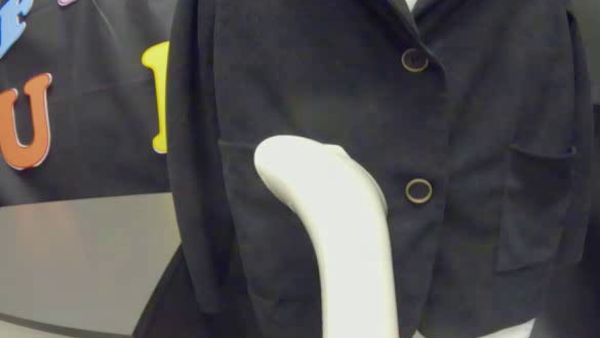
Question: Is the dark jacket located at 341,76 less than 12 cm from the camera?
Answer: No

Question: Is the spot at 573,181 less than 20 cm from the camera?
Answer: No

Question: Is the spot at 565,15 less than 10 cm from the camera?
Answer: No

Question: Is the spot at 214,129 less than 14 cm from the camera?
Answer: No

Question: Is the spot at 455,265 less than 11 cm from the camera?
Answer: No

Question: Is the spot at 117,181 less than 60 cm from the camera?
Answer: No

